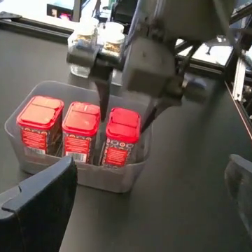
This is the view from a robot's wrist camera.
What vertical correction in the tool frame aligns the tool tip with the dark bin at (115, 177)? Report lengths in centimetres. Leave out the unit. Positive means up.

-11.8

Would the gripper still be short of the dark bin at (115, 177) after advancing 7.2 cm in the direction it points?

Yes

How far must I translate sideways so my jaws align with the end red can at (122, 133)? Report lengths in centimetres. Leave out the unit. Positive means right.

-2.1

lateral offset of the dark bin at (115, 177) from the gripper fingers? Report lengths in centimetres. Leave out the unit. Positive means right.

-3.2

